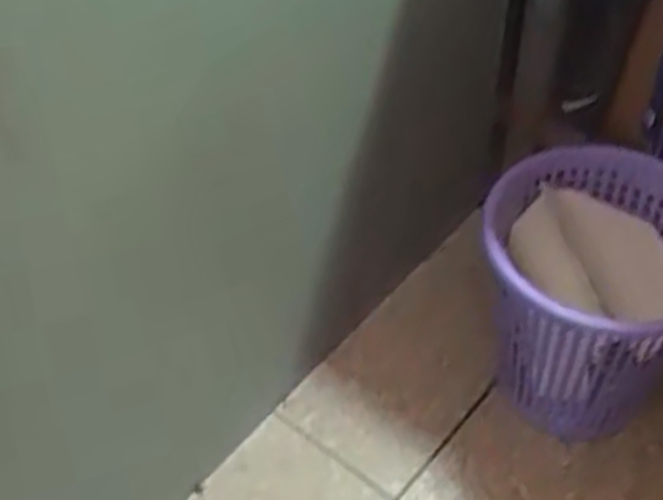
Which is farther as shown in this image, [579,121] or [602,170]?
[579,121]

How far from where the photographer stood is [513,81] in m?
1.275

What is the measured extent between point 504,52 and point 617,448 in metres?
0.552

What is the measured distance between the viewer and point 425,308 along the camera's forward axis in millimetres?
1393

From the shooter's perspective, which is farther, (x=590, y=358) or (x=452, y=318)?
(x=452, y=318)

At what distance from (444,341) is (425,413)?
0.404 feet

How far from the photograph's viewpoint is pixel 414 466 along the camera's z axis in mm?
1207

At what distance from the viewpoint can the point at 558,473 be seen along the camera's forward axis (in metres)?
1.195

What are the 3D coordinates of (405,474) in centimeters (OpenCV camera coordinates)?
(9.6, 29.0, 120.1)

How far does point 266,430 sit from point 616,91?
75.6 centimetres

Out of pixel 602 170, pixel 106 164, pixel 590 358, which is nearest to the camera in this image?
pixel 106 164

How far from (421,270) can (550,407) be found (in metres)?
0.348

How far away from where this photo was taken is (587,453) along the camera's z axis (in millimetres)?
1217

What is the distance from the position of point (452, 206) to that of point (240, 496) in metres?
0.519

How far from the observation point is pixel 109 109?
32.96 inches

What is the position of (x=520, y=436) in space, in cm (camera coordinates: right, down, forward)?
(24.8, 24.4, 121.7)

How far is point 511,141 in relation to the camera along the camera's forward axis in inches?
52.29

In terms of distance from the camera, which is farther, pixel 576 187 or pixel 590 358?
pixel 576 187

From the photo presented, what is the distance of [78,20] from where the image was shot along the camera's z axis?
69.6 centimetres

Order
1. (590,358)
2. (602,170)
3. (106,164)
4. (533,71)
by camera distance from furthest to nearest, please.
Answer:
(533,71), (602,170), (590,358), (106,164)

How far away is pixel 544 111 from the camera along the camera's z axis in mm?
1352

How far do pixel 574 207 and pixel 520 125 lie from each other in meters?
0.204

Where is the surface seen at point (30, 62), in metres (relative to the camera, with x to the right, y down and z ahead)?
(-0.231, -0.144, 0.721)
